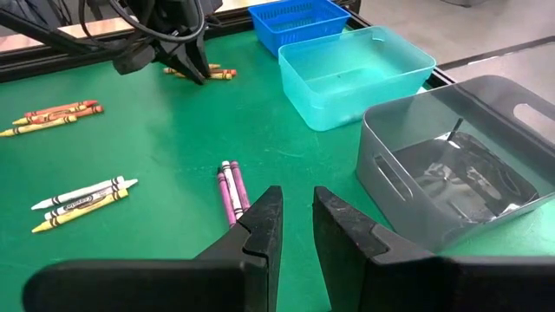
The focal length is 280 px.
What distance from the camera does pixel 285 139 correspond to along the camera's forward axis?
36.7cm

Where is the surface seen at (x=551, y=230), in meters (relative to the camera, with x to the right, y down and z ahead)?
(0.275, 0.077, 0.278)

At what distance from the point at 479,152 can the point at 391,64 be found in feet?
0.605

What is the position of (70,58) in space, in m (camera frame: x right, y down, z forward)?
(-0.352, -0.165, 0.481)

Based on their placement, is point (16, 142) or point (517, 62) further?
point (517, 62)

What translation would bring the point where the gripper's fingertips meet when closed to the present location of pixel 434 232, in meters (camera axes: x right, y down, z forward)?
(0.119, 0.045, 0.118)

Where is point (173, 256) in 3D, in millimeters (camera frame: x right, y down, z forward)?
(-96, 98, 267)

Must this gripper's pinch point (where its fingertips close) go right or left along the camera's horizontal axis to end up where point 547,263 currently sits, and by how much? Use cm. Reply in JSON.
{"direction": "right", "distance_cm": 2.5}

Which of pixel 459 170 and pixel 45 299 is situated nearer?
pixel 45 299

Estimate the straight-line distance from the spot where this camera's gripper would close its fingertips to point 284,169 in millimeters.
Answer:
226

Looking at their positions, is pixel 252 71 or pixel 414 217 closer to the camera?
pixel 414 217

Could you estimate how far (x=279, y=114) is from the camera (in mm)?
399

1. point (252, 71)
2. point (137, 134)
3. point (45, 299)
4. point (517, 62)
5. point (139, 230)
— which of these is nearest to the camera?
point (45, 299)

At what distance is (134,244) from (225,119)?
195 millimetres

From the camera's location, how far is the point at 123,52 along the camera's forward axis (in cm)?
33.9

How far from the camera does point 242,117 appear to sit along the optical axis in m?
0.397

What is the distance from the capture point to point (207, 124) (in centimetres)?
38.8

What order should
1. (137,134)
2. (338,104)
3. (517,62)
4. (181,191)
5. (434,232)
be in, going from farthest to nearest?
(517,62), (137,134), (338,104), (181,191), (434,232)

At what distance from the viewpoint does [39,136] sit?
1.234 feet

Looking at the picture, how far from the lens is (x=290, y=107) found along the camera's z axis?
41.0 centimetres

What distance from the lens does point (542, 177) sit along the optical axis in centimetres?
30.1

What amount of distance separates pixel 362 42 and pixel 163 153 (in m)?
0.339

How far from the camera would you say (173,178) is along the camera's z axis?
0.328m

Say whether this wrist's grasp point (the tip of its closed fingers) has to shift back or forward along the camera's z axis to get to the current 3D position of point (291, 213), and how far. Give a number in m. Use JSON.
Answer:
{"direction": "forward", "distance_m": 0.187}

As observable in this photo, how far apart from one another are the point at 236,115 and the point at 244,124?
0.073ft

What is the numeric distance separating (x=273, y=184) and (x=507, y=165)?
0.276 m

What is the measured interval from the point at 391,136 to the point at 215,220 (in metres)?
0.217
